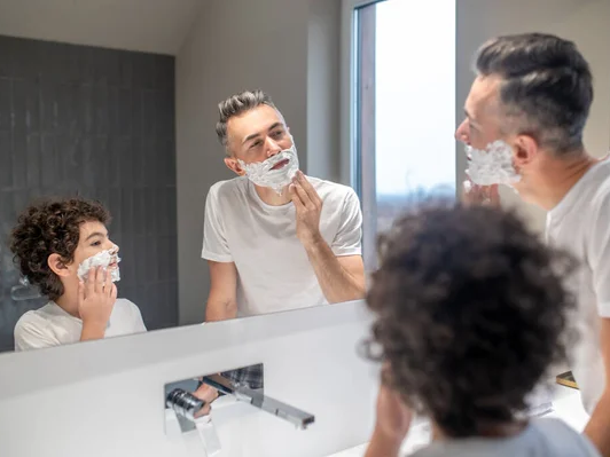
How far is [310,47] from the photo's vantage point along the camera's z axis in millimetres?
1260

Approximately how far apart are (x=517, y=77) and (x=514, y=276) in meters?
0.59

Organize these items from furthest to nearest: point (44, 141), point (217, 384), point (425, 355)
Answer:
point (217, 384), point (44, 141), point (425, 355)

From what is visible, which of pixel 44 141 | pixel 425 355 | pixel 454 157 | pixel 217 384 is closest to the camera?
pixel 425 355

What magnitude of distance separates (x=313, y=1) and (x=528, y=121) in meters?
0.46

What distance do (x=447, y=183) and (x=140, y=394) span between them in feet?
2.42

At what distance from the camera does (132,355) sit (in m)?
1.06

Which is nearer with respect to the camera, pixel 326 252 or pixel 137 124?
pixel 137 124

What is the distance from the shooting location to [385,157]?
1402 millimetres

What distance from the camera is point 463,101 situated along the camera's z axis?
130cm

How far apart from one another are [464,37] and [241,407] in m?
0.87

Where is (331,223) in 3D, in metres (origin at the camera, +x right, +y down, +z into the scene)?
(0.05, -0.01, 1.32)

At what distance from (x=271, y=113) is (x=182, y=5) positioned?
241 millimetres

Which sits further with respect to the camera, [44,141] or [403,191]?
[403,191]

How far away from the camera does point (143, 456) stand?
108cm

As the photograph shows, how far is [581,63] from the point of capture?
47.7 inches

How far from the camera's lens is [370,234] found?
1.36 m

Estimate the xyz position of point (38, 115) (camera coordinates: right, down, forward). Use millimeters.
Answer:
(-389, -166, 957)

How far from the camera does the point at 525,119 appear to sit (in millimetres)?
1124

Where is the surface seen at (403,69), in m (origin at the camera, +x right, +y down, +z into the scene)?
(0.21, -0.34, 1.39)

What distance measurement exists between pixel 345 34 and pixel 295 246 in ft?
1.43

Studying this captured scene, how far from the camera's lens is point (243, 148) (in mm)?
1169
